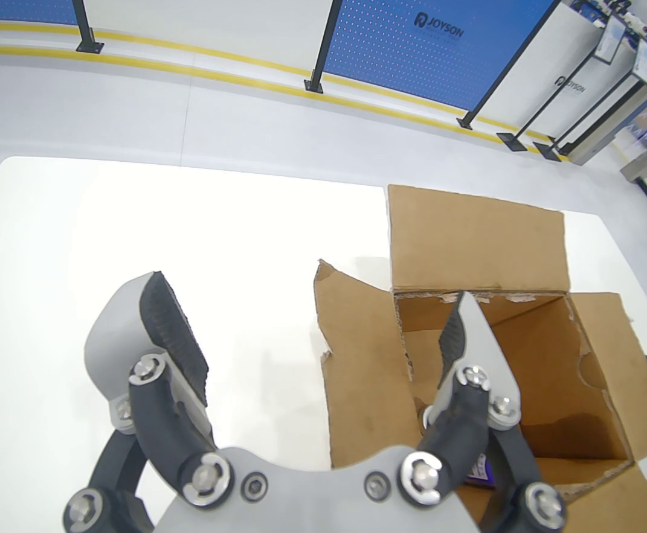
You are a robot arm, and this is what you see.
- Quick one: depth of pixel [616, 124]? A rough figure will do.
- roughly 106 inches
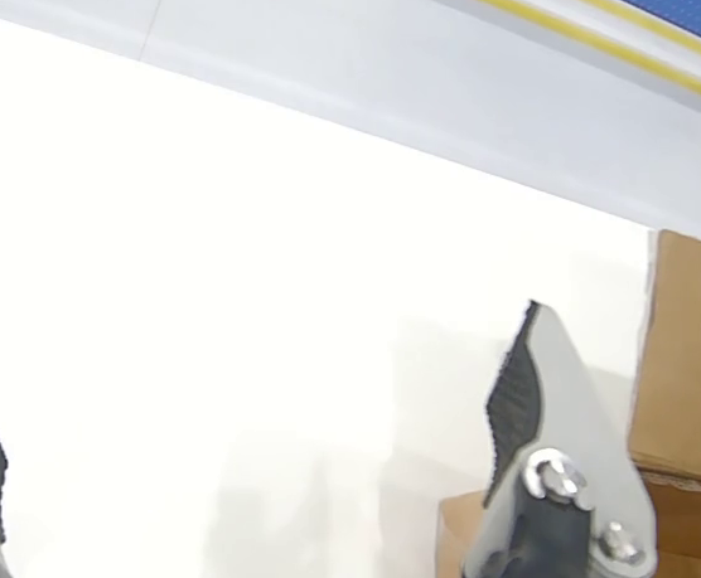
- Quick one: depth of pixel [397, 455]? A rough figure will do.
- roughly 17 inches
